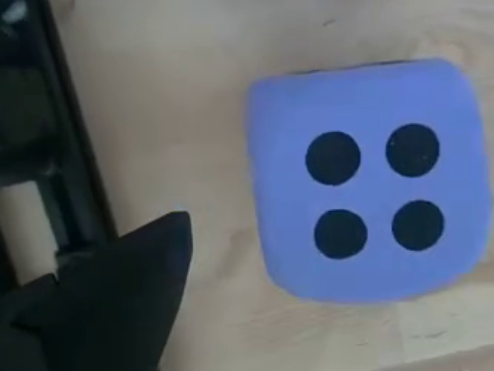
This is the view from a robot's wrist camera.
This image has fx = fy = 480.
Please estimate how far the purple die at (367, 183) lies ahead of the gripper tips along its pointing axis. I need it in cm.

approximately 4.3 cm

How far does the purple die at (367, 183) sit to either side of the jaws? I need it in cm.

0.7 cm right

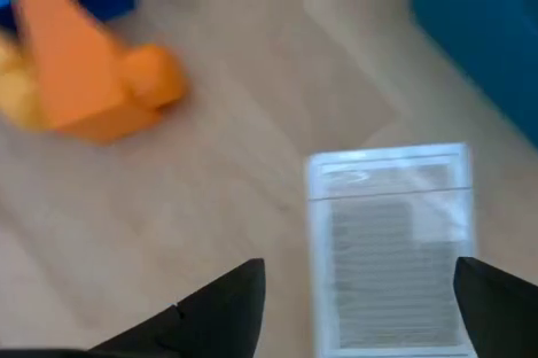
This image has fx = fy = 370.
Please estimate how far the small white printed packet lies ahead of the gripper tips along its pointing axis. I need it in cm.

approximately 5.5 cm

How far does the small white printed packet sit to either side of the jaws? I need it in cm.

2.0 cm right

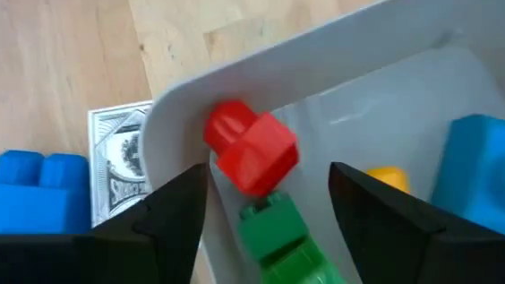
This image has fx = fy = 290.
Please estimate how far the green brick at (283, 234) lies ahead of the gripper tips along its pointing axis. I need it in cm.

approximately 1.3 cm

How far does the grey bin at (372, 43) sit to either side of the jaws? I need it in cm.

5.4 cm right

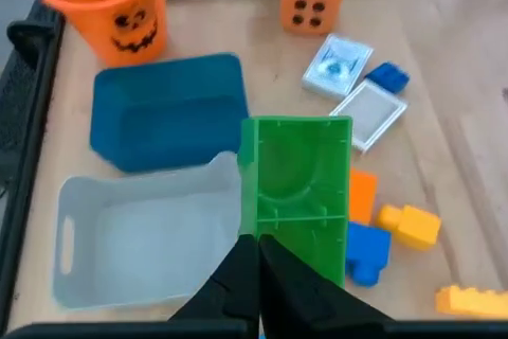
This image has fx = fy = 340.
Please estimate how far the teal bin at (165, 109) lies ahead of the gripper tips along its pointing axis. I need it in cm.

approximately 39.1 cm

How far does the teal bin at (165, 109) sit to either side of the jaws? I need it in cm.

8.9 cm left

